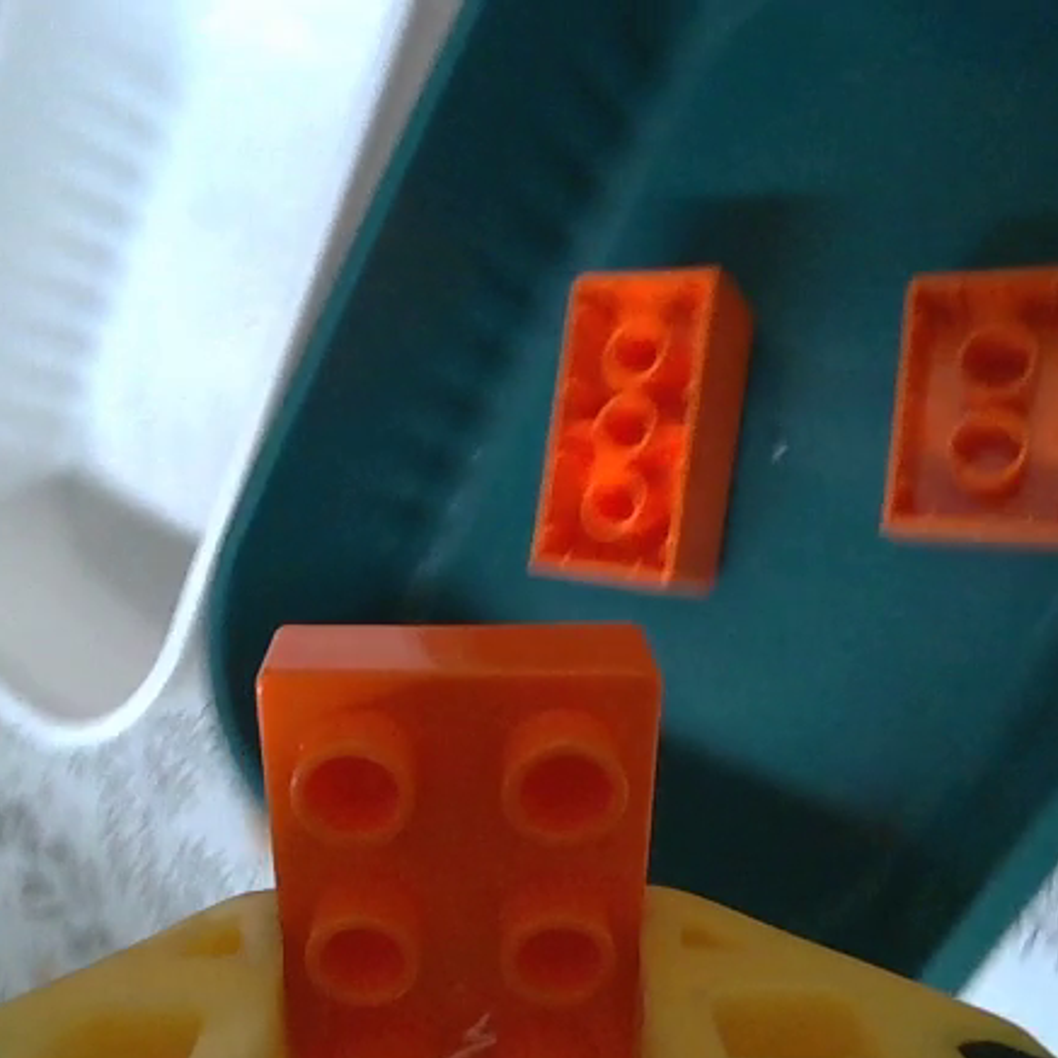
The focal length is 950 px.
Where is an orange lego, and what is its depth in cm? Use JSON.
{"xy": [1001, 345], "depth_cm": 17.4}
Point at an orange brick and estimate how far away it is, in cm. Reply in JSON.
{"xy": [463, 768], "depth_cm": 7.4}
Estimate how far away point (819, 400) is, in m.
0.209
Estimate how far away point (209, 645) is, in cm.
21.4
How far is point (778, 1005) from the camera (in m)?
0.071
